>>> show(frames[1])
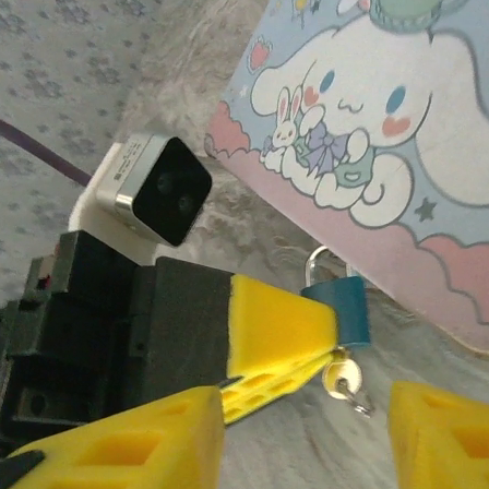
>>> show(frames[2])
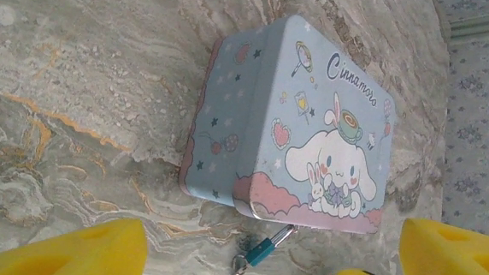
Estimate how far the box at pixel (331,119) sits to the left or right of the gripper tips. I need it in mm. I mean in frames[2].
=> To line the gripper up with the box at pixel (331,119), it needs to move 48 mm to the right.
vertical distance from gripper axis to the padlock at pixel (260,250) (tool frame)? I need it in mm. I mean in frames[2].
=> In the tool frame, the up-or-down offset from the tool line to the padlock at pixel (260,250) is 154 mm down.
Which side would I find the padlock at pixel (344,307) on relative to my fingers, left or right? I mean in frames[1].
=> The side of the gripper that the padlock at pixel (344,307) is on is the right.
